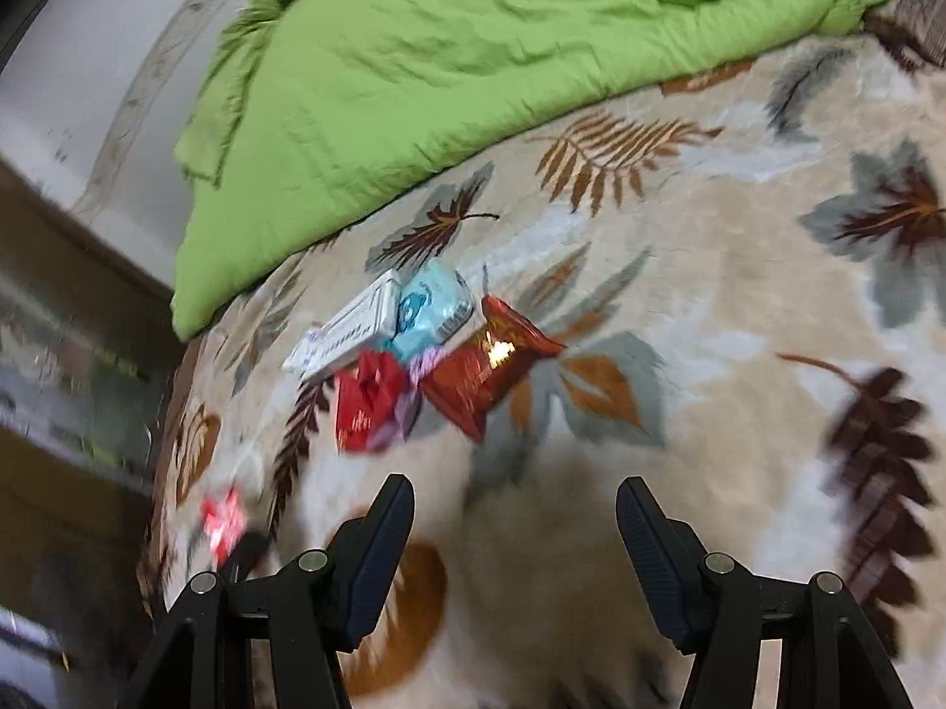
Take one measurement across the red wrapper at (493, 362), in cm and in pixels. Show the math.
Real size ≈ 6.8 cm
Opposite edges: (450, 421), (526, 319)
Size in the image = √((526 - 450)² + (421 - 319)²) = 127 px
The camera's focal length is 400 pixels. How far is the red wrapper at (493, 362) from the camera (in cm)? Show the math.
Distance = focal length · real size / size in the image = 400 · 6.8 / 127 = 21.4 cm
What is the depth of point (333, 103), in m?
0.363
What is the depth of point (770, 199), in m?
0.183
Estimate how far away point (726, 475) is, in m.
0.141
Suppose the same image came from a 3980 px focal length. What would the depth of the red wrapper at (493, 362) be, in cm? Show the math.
Distance = focal length · real size / size in the image = 3980 · 6.8 / 127 = 213.1 cm
